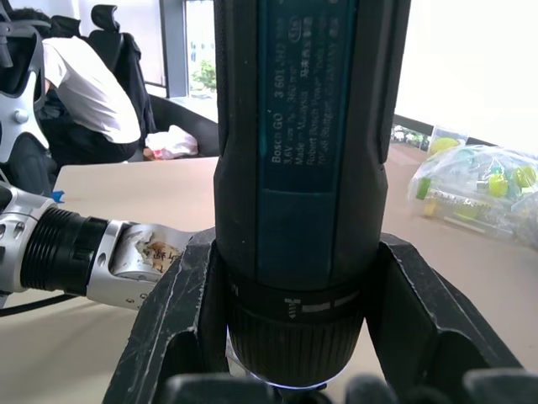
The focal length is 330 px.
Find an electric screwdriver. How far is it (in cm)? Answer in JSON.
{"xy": [308, 69], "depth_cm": 5.6}
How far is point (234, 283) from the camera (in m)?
0.073
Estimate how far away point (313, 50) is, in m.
0.055
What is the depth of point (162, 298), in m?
0.062
